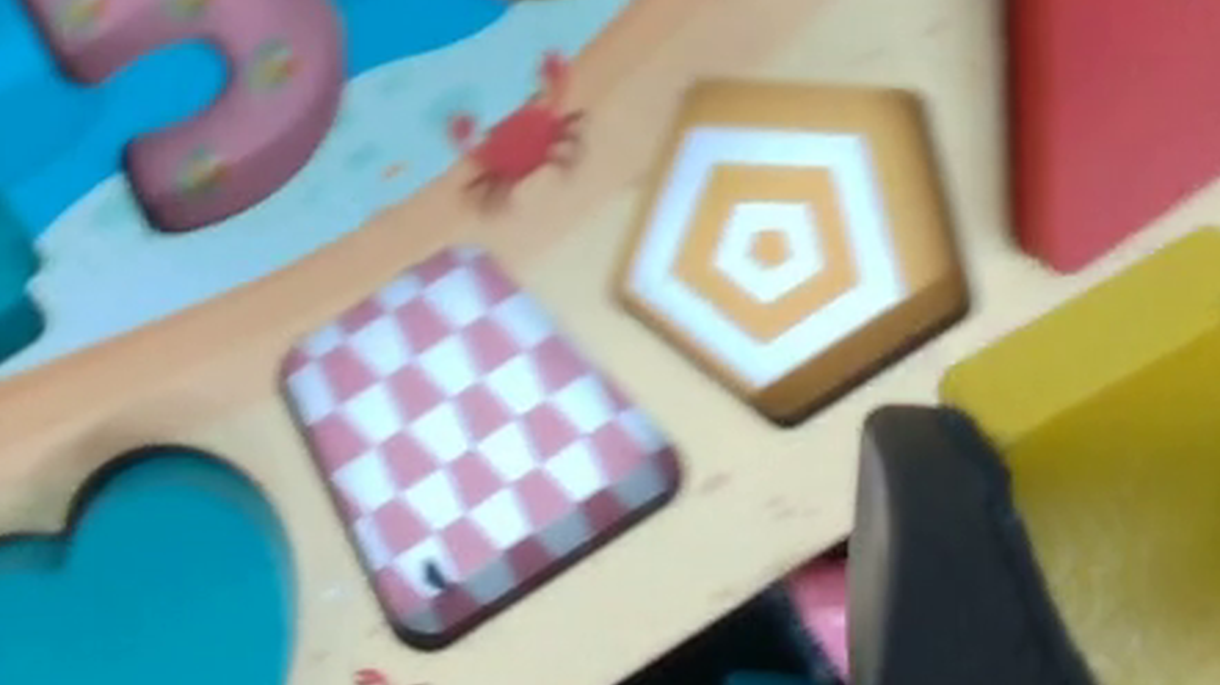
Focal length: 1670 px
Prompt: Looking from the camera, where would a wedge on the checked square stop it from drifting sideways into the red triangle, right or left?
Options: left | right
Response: right

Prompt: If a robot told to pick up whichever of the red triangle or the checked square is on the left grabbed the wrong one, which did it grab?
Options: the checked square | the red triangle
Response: the red triangle

